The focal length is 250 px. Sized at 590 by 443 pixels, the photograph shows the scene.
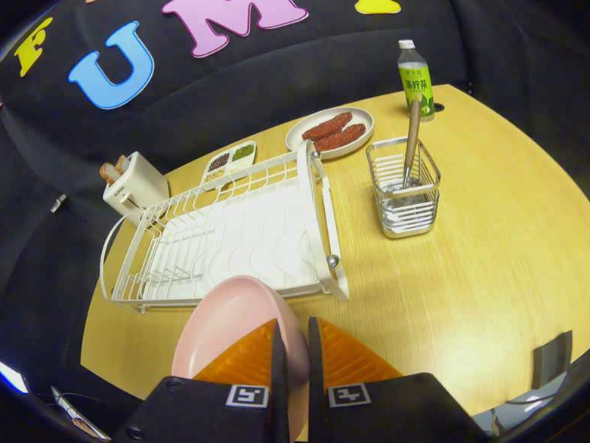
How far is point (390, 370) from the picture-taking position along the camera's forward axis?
79mm

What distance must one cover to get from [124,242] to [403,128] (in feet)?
2.642

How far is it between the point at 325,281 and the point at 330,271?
0.013m

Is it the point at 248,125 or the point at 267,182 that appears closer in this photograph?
the point at 267,182

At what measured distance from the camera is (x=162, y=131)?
67.3cm

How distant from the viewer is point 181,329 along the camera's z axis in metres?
0.342

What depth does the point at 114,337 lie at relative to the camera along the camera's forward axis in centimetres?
39.4

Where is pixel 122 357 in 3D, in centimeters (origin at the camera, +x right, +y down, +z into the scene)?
(-37.3, 33.5, 34.7)

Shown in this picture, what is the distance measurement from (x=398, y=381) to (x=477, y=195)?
1.086 feet

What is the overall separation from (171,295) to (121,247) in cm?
35.5

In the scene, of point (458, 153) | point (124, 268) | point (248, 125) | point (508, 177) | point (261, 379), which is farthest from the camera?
point (248, 125)

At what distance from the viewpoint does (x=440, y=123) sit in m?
0.402

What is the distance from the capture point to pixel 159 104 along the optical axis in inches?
23.45

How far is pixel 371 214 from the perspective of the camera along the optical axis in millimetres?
350

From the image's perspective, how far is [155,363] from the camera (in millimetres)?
313

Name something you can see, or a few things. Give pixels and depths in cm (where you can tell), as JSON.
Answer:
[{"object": "green-labelled bottle", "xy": [415, 78], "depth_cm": 34.1}, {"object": "wooden handle", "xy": [411, 144], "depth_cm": 26.0}, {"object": "wooden table", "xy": [490, 271], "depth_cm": 21.7}, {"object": "white toaster", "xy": [135, 184], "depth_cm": 49.8}, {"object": "pink plate", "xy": [230, 325]}, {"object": "wire basket", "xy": [404, 193]}]

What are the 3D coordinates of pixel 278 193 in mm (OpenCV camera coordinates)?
(-31, -61, 459)

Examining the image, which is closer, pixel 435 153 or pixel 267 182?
pixel 435 153
